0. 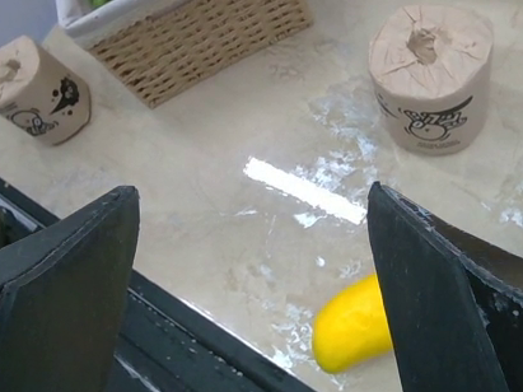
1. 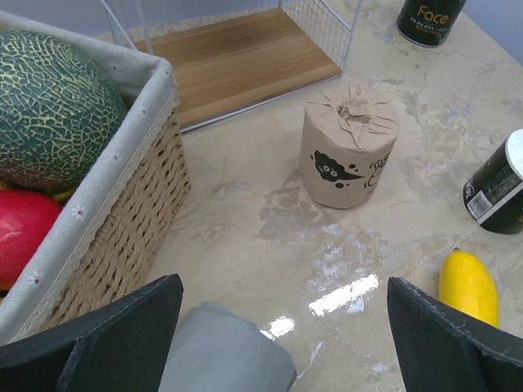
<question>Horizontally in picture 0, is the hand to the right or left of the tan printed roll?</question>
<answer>left</answer>
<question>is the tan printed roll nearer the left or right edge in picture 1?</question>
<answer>right</answer>
